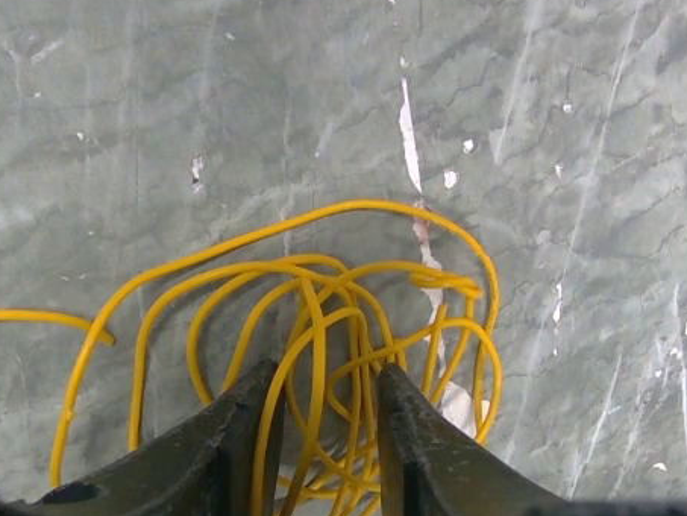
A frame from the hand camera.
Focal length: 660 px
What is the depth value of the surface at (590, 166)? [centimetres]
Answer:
Approx. 16.9cm.
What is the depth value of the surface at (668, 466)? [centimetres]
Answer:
Approx. 20.2cm.
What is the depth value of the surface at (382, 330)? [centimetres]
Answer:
Approx. 15.5cm.
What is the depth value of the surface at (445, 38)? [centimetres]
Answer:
Approx. 14.9cm.
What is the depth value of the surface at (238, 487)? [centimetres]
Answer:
Approx. 9.7cm.
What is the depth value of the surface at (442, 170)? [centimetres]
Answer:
Approx. 15.5cm.
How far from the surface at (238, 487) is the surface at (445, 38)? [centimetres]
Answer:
Approx. 10.6cm.
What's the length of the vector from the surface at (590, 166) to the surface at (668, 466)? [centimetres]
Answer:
Approx. 10.4cm.
